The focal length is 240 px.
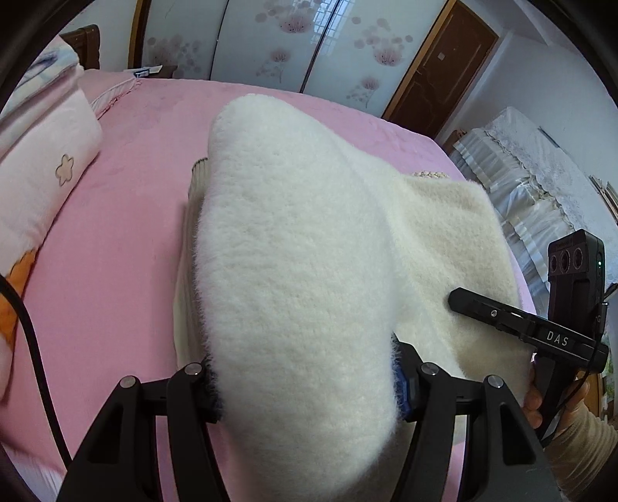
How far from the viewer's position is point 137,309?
0.287 metres

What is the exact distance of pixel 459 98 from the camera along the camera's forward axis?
189.0cm

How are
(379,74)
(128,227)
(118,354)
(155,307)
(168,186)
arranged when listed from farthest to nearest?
1. (379,74)
2. (168,186)
3. (128,227)
4. (155,307)
5. (118,354)

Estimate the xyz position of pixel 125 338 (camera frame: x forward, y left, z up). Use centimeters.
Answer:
(25.7, 26.5, -11.1)

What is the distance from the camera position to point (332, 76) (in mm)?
1355

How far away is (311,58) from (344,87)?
0.347 m

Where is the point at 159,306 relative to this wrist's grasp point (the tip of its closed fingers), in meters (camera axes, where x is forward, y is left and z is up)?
(0.174, 0.224, -0.033)

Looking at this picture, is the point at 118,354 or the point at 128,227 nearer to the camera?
the point at 118,354

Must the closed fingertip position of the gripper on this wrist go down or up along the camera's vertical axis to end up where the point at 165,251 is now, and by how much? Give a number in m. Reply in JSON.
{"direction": "up", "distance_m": 0.052}

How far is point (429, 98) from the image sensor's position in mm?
1950

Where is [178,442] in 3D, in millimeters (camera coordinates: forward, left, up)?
(41, 34, -47)

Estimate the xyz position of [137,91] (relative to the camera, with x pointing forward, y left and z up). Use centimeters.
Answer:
(64.3, 76.3, 76.6)

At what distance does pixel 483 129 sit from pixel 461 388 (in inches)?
85.10

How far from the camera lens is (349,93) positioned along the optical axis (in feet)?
4.861

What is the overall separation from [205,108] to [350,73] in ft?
4.153

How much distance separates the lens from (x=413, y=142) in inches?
41.40

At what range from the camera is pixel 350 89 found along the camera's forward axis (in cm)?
145.3

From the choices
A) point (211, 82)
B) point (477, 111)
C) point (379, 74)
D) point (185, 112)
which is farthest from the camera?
point (477, 111)

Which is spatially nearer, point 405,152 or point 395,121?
point 405,152

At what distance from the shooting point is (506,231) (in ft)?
3.663

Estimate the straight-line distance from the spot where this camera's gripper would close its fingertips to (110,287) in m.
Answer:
0.354

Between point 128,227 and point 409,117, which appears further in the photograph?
point 409,117

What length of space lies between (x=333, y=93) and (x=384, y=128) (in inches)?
31.00

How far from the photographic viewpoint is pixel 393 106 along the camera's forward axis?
1572 mm

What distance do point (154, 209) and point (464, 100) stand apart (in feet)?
10.417

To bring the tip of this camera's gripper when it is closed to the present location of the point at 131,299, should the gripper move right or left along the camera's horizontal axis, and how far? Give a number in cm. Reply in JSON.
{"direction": "left", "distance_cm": 27.3}

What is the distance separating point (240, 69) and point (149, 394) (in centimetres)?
188.2
